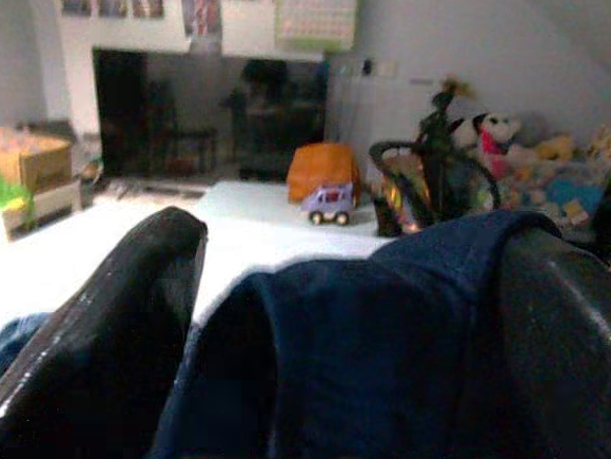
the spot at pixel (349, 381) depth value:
0.085 m
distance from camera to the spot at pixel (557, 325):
0.070 m
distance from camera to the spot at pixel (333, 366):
0.084 m
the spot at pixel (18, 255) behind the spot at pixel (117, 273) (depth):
0.570 m
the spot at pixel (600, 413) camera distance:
0.061 m
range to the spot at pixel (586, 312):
0.064 m
